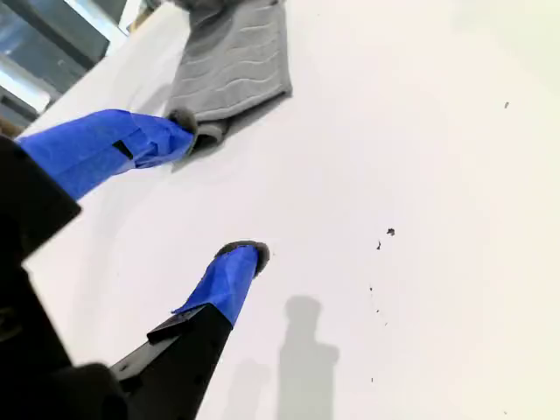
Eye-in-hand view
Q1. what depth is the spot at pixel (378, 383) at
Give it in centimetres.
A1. 16.0cm

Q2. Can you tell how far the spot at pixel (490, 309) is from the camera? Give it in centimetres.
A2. 15.1cm

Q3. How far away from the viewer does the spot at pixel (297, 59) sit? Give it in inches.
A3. 12.8in

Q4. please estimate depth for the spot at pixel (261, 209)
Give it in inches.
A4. 10.1in

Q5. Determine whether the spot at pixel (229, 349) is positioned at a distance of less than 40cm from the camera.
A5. yes

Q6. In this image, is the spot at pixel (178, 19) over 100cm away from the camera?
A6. no

